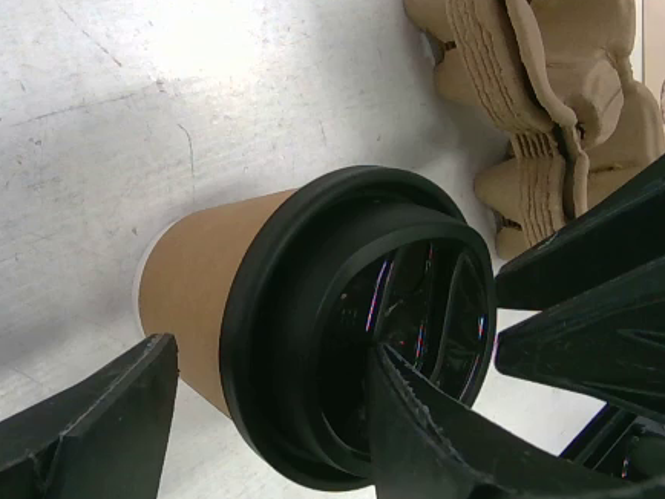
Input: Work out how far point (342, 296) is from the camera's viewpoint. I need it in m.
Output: 0.14 m.
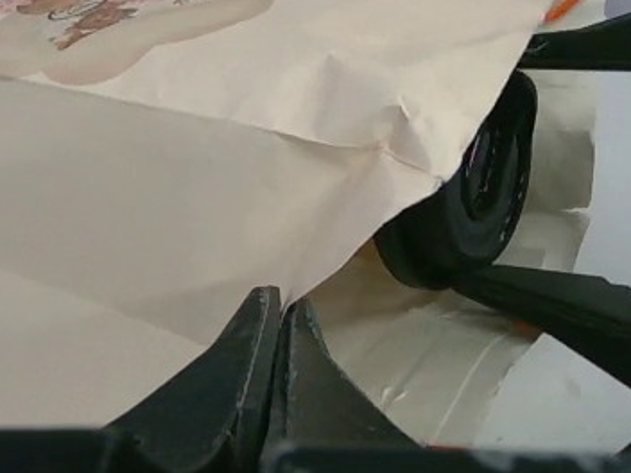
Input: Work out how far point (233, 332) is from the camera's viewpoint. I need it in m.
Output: 0.12 m.
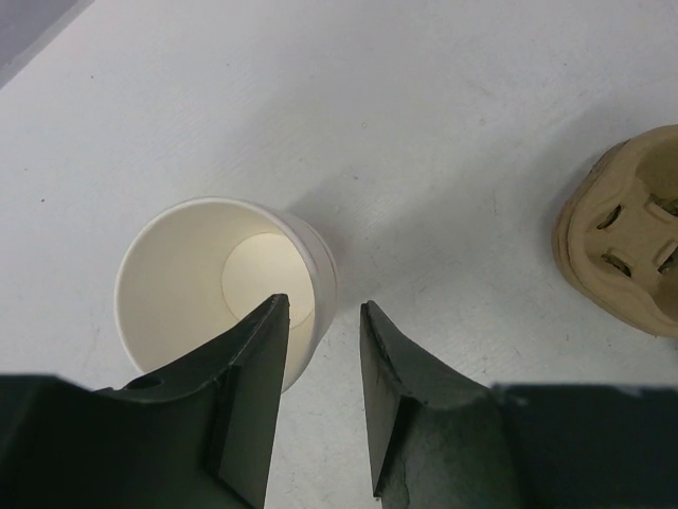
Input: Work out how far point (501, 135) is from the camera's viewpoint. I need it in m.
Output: 0.30 m.
